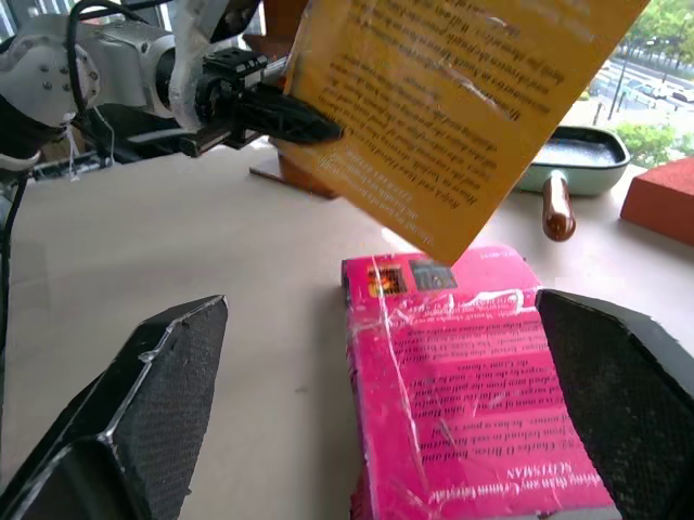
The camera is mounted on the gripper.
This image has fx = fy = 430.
**Question:** From the camera's point of view, which is nearer: the spot at pixel [304, 49] or the spot at pixel [588, 137]?
**Answer:** the spot at pixel [304, 49]

**Question:** From the viewpoint of this shot, is the spot at pixel [307, 328] under 20 inches away? Return a boolean.
**Answer:** true

**Question:** what is distance between the spot at pixel [459, 300] and the spot at pixel [588, 137]
Round it.
**Answer:** 17 inches

**Question:** Estimate depth: the spot at pixel [150, 81]. Round it.
**Answer:** 12 inches

**Question:** In this picture, how far from the camera is the spot at pixel [459, 300]? Round it.
**Answer:** 12 inches

**Question:** depth from camera for the spot at pixel [410, 124]
Round it.
**Answer:** 10 inches

